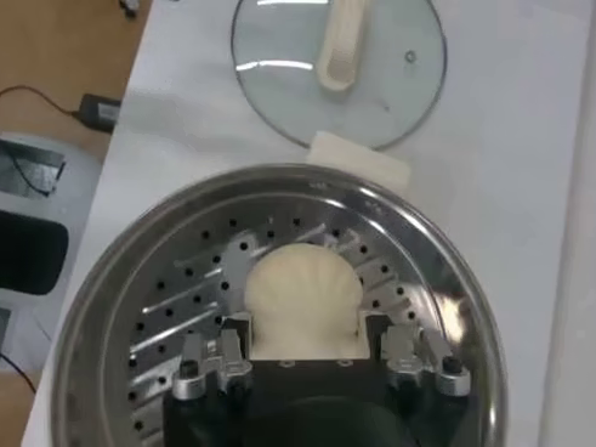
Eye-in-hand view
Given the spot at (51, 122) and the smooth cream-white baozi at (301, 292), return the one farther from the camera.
spot at (51, 122)
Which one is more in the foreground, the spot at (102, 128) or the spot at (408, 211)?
spot at (408, 211)
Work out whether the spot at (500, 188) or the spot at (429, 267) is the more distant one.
spot at (500, 188)
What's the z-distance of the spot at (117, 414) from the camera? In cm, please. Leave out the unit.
30.3
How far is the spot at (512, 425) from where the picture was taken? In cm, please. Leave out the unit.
47.9
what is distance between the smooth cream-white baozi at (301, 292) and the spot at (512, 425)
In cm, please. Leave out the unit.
40.8
